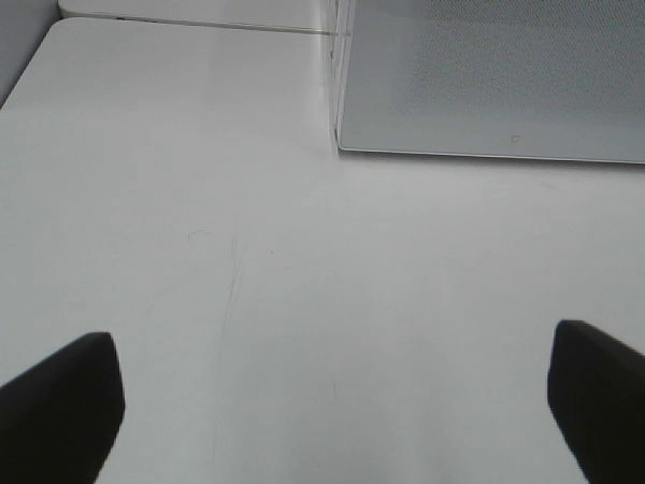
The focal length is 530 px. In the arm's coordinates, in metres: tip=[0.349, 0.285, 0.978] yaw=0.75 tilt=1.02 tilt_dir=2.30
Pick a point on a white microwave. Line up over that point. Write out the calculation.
White microwave: pixel (548, 80)
Going straight down, the gripper lands: below the image
Offset right in the image ≈ 0.195 m
Offset up in the image ≈ 0.354 m
Image right, in the arm's axes = (cos(yaw), sin(yaw)) = (cos(0.75), sin(0.75)) = (0.732, 0.682)
Image up, in the arm's axes = (-sin(yaw), cos(yaw)) = (-0.682, 0.732)
Move = offset right × image right + offset up × image up = 0.195 × (0.732, 0.682) + 0.354 × (-0.682, 0.732) = (-0.099, 0.392) m
Goal = tip + move = (0.349, 0.285) + (-0.099, 0.392) = (0.250, 0.677) m
Length of the move = √((-0.099)² + 0.392²) = 0.404 m
Lined up before the move (within 0.02 m)? 0.404 ≥ 0.02, so no
